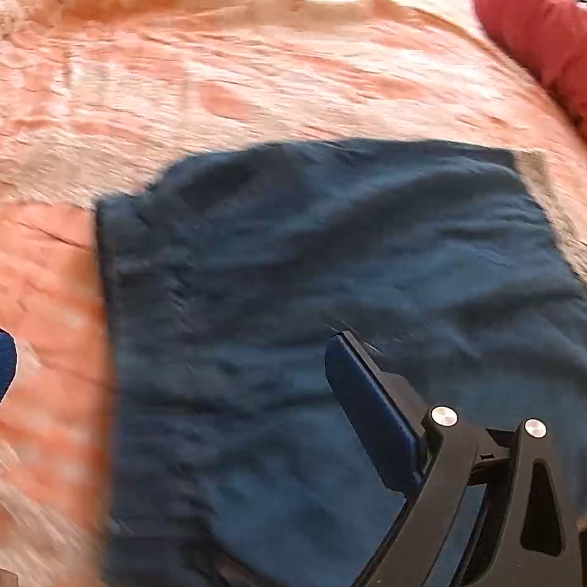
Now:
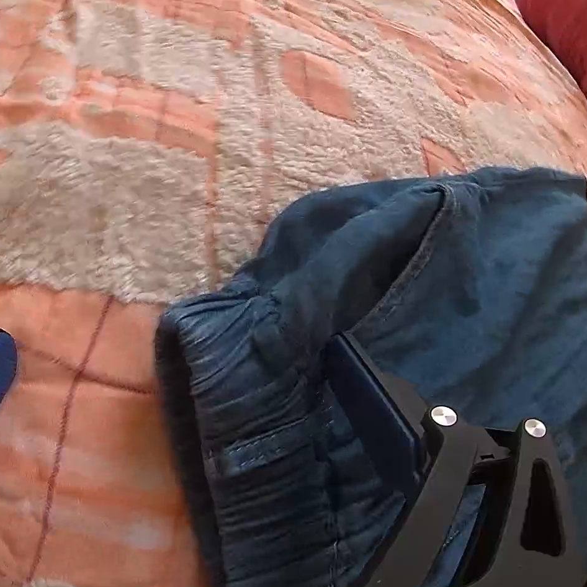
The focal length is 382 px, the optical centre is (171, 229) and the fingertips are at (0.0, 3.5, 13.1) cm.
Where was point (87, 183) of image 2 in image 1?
[70, 155]
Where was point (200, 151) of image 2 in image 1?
[133, 140]
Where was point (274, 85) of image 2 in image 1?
[190, 104]
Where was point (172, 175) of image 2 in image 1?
[116, 152]
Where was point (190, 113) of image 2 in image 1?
[131, 122]
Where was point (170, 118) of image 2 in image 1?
[119, 124]
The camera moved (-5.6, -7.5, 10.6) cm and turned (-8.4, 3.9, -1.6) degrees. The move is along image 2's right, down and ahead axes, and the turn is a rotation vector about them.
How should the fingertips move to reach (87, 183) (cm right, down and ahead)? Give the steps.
Match in image 1: (70, 155)
Lens distortion: small
Corrected for the turn = (70, 155) rotated by (8.4, -3.9, 1.6) degrees = (40, 89)
Disparity in y = 89 - 183 = -94 px
Pixels from centre = 89 - 229 = -140 px
Depth = (focal length * move down - pixels from centre * move ahead) / disparity = (382 * (-7.5) - (-140) * 10.6) / (-94) = (-2865 - (-1484)) / (-94) = -1381 / (-94) = 14.7 cm
Right of the camera = (x - centre x) * depth / focal length = (87 - 171) * 14.7 / 382 = -3.2 cm
Down from the camera = (y - centre y) * depth / focal length = (183 - 229) * 14.7 / 382 = -1.8 cm
From the fingertips = (right, down, depth) - fingertips = (-3.2, -1.8, 14.7) - (0.0, 3.5, 13.1) = (-3.2, -5.3, 1.6) cm
Between the fingers? no
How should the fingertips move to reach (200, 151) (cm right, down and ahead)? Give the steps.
Match in image 1: (133, 140)
Lens distortion: small
Corrected for the turn = (133, 140) rotated by (8.4, -3.9, 1.6) degrees = (108, 76)
Disparity in x = 108 - 200 = -92 px
Pixels from centre = 108 - 171 = -63 px
Depth = (focal length * move right - pixels from centre * move ahead) / disparity = (382 * (-5.6) - (-63) * 10.6) / (-92) = (-2139.2 - (-667.8)) / (-92) = -1471.4 / (-92) = 16.0 cm
Right of the camera = (x - centre x) * depth / focal length = (200 - 171) * 16.0 / 382 = 1.2 cm
Down from the camera = (y - centre y) * depth / focal length = (151 - 229) * 16.0 / 382 = -3.3 cm
From the fingertips = (right, down, depth) - fingertips = (1.2, -3.3, 16.0) - (0.0, 3.5, 13.1) = (1.2, -6.8, 2.9) cm
Between the fingers? no
